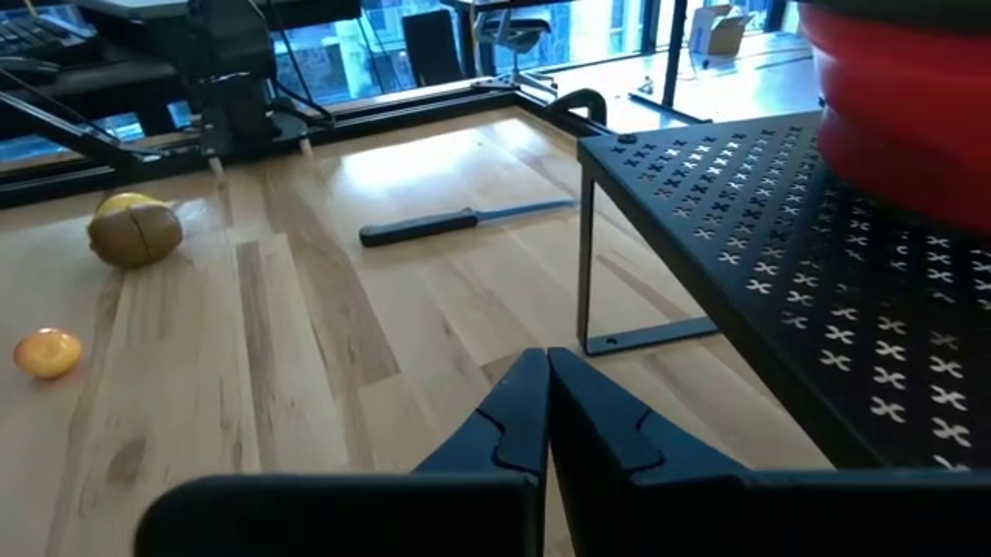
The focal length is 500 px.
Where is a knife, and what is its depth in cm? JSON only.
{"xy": [377, 234], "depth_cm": 44.1}
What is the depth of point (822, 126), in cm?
19.9
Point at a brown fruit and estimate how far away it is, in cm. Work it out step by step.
Location: (135, 234)
Edges: (125, 207), (145, 264)
Span in pixels = sqrt((145 - 125)^2 + (264 - 207)^2) = 60 px
Actual span ≈ 5.1 cm
Depth = focal length * actual span / span in pixels = 500 * 5.1 / 60 = 42.5 cm
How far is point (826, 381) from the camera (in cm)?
12.0
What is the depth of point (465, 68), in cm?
297.1
